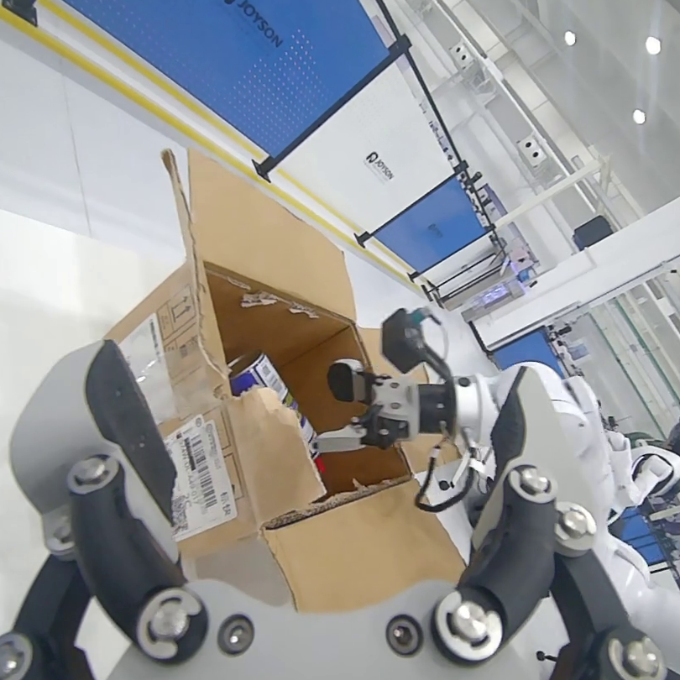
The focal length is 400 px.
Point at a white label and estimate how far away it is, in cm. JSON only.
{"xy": [201, 501], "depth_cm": 30.1}
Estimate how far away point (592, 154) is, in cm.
641.8
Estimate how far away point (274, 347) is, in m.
0.57
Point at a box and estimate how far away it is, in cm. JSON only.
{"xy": [262, 279], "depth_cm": 42.5}
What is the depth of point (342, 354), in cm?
60.0
